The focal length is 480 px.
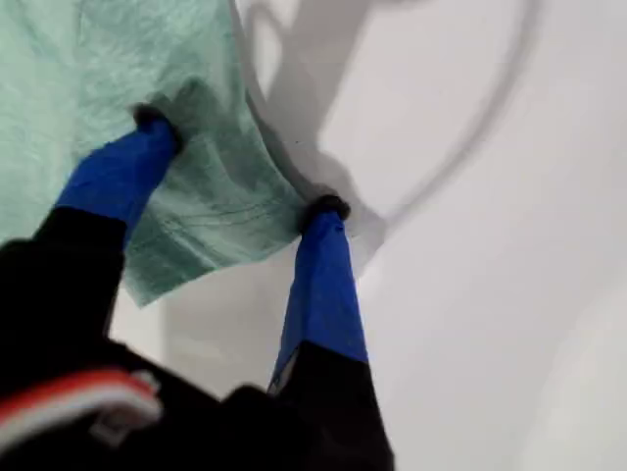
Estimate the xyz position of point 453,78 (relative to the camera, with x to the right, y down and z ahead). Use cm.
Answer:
(4.7, -5.1, 15.8)

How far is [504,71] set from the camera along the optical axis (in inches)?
6.10

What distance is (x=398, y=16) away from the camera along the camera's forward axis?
5.96 inches

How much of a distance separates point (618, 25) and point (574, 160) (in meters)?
0.043

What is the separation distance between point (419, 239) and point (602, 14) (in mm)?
91

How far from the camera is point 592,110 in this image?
15.7 cm

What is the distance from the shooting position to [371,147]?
0.170 metres

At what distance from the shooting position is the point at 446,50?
0.507ft

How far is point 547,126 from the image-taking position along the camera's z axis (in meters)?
0.161

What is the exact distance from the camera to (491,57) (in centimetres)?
15.4

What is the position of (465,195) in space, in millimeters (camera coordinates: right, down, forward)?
(57, -15, 176)

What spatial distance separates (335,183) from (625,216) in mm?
104

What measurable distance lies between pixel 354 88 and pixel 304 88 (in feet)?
0.056

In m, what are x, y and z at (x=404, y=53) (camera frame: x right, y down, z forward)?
(0.030, -0.059, 0.156)

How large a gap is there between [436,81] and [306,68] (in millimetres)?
44

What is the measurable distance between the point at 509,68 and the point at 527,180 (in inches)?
1.57

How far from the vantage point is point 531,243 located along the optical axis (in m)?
0.183

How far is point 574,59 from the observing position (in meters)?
0.151
